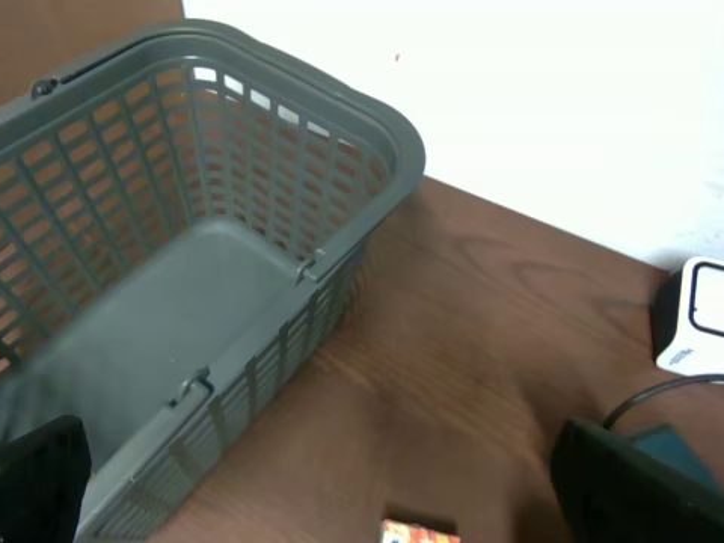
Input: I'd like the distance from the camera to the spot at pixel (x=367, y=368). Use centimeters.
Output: 57.3
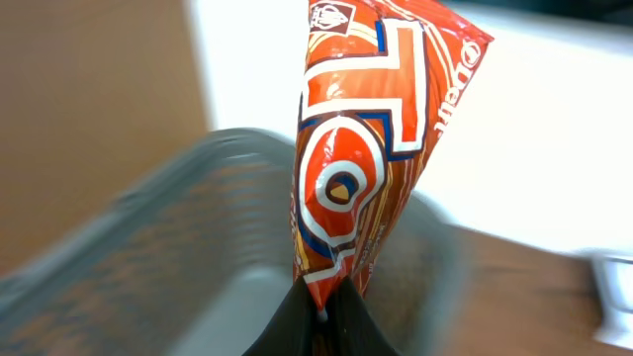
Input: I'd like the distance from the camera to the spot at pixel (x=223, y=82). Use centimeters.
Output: 64.2
